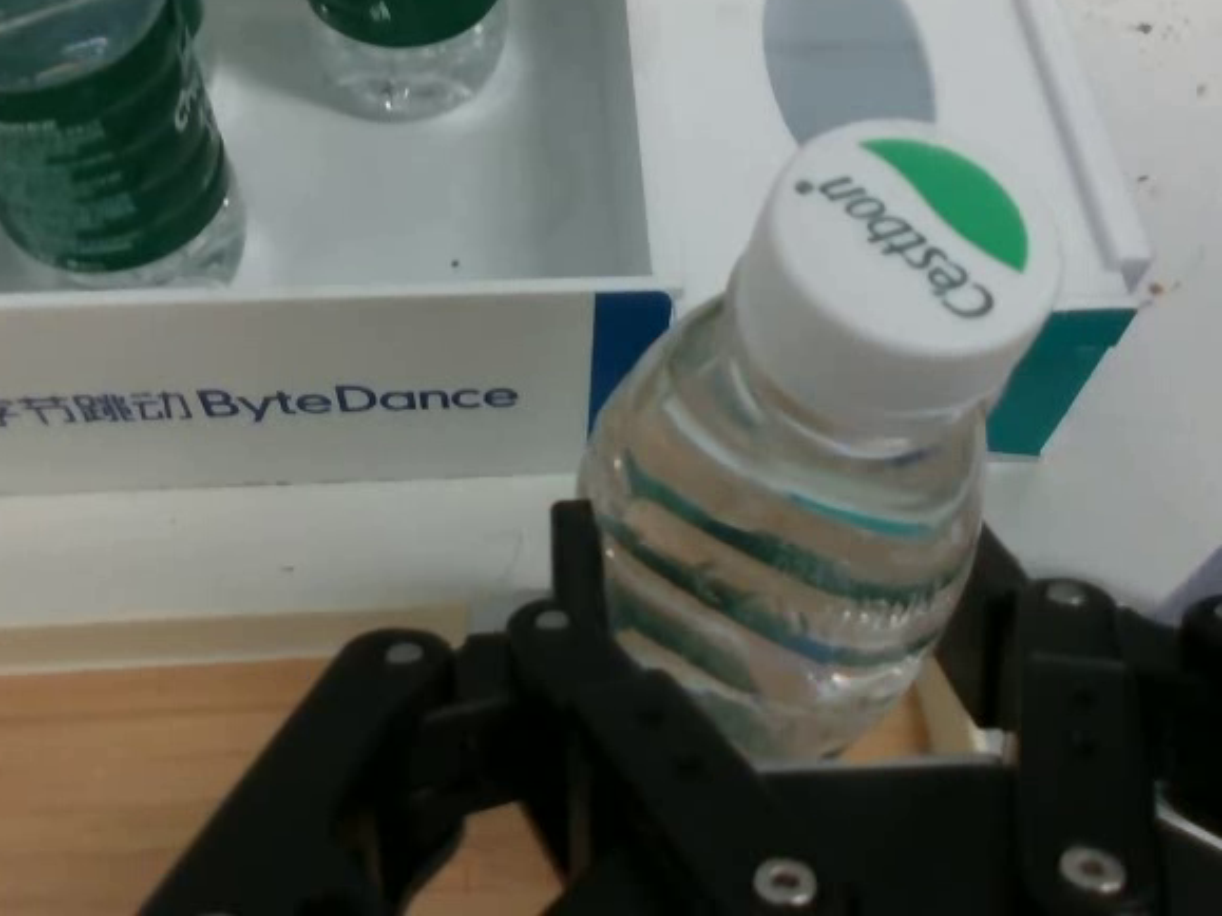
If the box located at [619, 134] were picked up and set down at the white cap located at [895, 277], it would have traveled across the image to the right.
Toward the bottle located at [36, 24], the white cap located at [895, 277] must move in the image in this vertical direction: up.
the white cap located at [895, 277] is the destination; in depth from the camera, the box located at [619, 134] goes closer
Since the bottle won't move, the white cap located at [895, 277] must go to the left in the image to meet it.
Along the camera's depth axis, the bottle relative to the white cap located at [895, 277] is farther.
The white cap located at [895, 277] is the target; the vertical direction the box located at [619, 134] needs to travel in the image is down.
